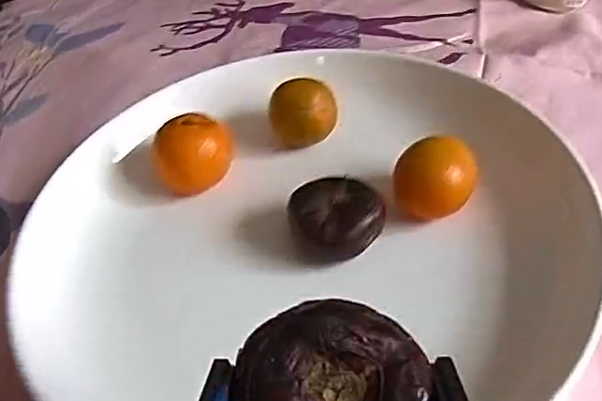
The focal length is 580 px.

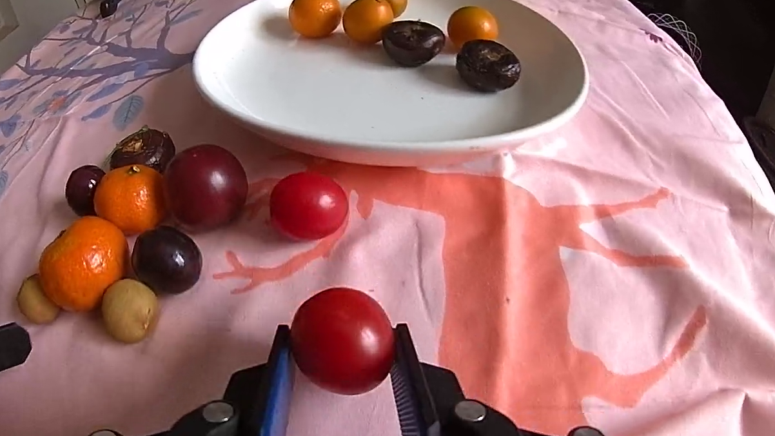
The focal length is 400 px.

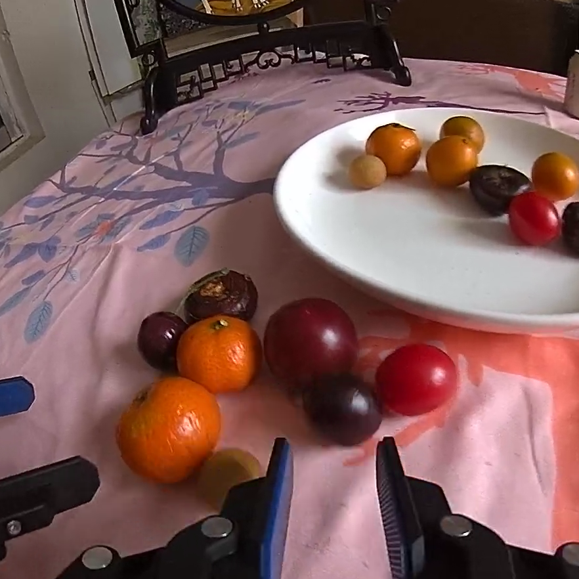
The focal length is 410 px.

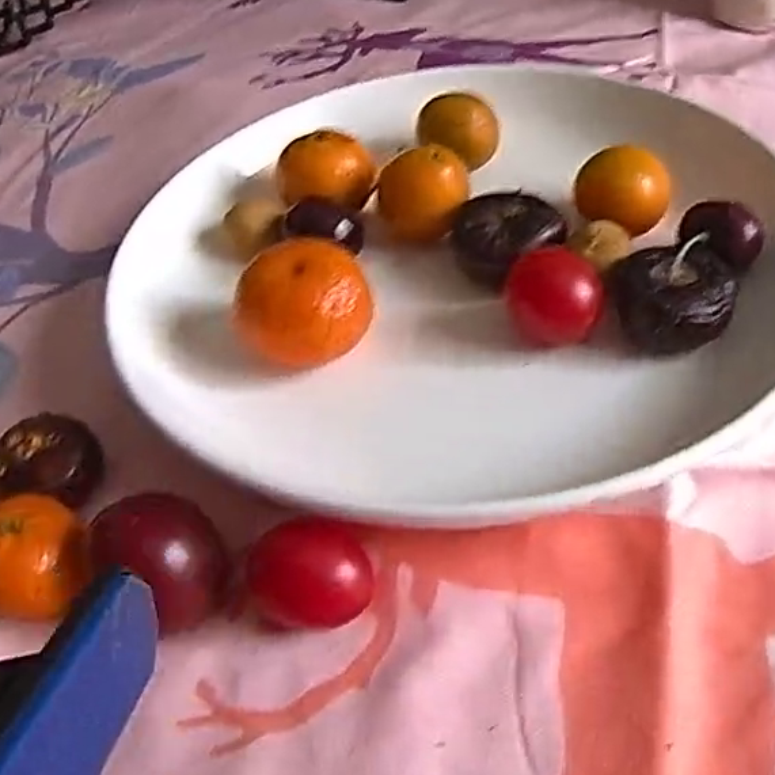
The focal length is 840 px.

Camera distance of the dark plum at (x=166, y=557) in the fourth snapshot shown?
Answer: about 7.7 inches
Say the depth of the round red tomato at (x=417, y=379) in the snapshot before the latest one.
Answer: about 6.0 inches
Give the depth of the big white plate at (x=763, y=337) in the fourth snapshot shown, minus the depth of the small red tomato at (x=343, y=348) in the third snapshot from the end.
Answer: 5.9 inches
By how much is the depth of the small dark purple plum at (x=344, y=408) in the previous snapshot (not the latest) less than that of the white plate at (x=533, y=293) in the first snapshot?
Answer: 2.9 inches
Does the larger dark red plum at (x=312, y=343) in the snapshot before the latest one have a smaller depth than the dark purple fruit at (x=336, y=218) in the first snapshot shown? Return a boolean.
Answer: true
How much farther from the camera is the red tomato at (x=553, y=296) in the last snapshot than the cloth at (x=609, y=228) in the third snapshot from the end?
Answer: 3.8 inches
